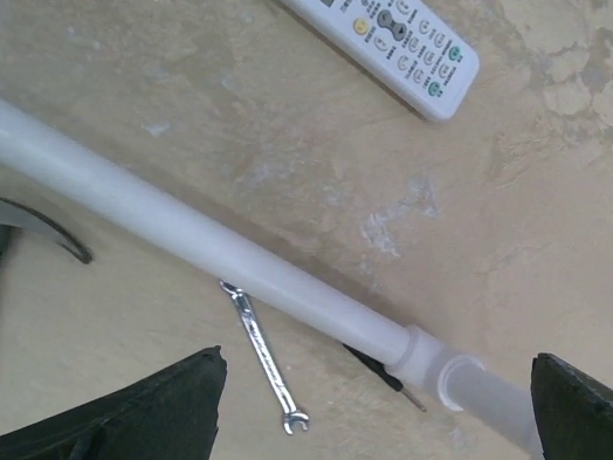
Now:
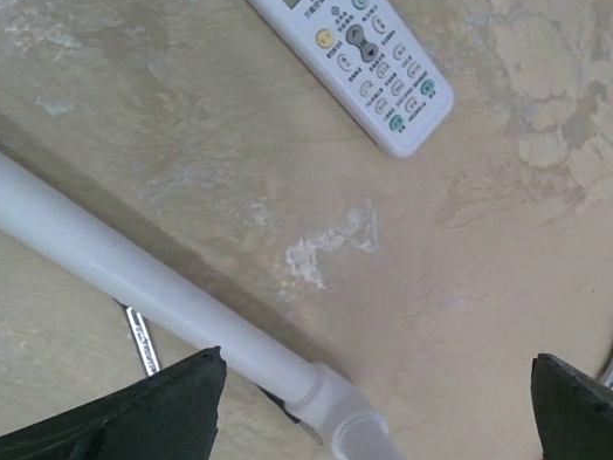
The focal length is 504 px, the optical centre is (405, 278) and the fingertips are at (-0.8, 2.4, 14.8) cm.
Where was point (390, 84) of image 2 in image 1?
[422, 56]
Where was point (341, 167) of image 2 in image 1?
[393, 143]
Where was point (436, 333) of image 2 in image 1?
[509, 287]
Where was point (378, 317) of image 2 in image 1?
[453, 279]
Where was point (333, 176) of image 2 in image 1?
[388, 151]
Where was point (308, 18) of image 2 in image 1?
[343, 11]
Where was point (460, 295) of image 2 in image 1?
[523, 247]
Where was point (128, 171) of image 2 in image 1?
[218, 173]
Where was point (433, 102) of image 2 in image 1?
[462, 65]
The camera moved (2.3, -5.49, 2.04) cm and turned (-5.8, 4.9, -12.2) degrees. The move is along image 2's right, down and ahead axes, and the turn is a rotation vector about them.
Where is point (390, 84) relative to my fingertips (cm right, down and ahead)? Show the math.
In image 1: (422, 56)
Lens distortion: small
With the camera's turn undone = (422, 56) rotated by (5.8, -4.9, 12.2) degrees = (433, -2)
Disparity in y = -2 − 84 = -86 px
Pixels from centre = -2 − 278 = -280 px
Depth = (focal length × move down − pixels from centre × move ahead) / disparity = (504 × (-5.49) − (-280) × 2.04) / (-86) = (-2766.96 − (-571.2)) / (-86) = -2195.76 / (-86) = 25.5 cm
Right of the camera = (x − centre x) × depth / focal length = (390 − 405) × 25.5 / 504 = -0.8 cm
Down from the camera = (y − centre y) × depth / focal length = (84 − 278) × 25.5 / 504 = -9.8 cm
Offset = (right, down, depth) − fingertips = (-0.8, -9.8, 25.5) − (-0.8, 2.4, 14.8) = (0.0, -12.2, 10.7) cm
Between the fingers? no
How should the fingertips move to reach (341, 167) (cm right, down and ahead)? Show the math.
In image 1: (393, 143)
Lens distortion: small
With the camera's turn undone = (393, 143) rotated by (5.8, -4.9, 12.2) degrees = (384, 82)
Disparity in y = 82 − 167 = -85 px
Pixels from centre = 82 − 278 = -196 px
Depth = (focal length × move down − pixels from centre × move ahead) / disparity = (504 × (-5.49) − (-196) × 2.04) / (-85) = (-2766.96 − (-399.84)) / (-85) = -2367.12 / (-85) = 27.8 cm
Right of the camera = (x − centre x) × depth / focal length = (341 − 405) × 27.8 / 504 = -3.5 cm
Down from the camera = (y − centre y) × depth / focal length = (167 − 278) × 27.8 / 504 = -6.1 cm
Offset = (right, down, depth) − fingertips = (-3.5, -6.1, 27.8) − (-0.8, 2.4, 14.8) = (-2.7, -8.5, 13.0) cm
Between the fingers? no
